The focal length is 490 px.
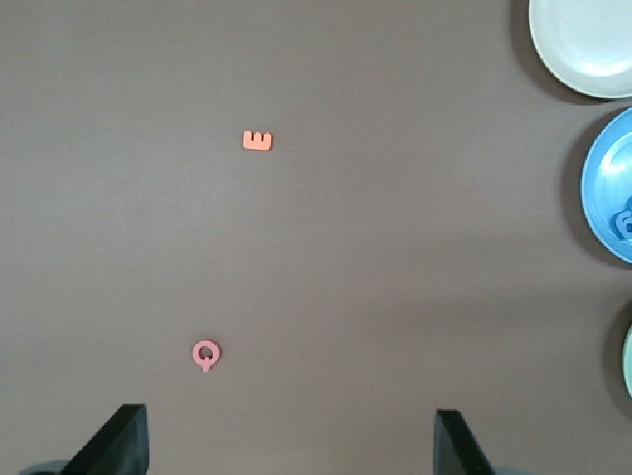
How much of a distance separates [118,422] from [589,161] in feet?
1.94

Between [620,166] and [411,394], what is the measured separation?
0.38m

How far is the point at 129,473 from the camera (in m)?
0.14

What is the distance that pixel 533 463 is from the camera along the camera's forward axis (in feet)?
1.99

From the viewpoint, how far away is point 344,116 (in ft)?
1.91

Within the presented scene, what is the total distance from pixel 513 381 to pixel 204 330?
1.278 ft

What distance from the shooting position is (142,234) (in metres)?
0.59

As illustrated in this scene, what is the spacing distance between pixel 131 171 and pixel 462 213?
0.40m

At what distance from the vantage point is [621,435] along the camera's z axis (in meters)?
0.60

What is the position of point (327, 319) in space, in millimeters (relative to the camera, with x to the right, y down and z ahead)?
(15, 101, 599)

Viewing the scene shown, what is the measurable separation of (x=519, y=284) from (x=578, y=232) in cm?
9.5

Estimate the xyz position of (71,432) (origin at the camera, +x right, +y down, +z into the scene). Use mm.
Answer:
(-310, 247, 611)

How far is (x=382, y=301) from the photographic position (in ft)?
1.96

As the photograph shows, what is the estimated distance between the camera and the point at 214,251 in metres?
0.59

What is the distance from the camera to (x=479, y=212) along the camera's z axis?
1.934 feet

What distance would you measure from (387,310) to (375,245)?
8.2 centimetres

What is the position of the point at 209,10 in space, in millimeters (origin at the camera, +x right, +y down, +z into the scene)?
(-125, -266, 578)

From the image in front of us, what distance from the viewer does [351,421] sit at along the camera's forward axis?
0.61m
